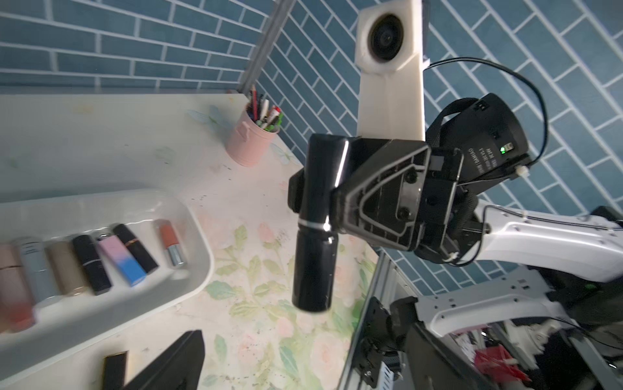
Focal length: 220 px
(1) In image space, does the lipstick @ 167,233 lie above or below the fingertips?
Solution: above
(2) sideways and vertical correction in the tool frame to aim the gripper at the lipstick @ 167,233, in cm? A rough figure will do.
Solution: 22 centimetres to the left, 11 centimetres down
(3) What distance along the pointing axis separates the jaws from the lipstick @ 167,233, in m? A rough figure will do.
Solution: 0.24 metres
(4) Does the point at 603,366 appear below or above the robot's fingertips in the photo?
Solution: below
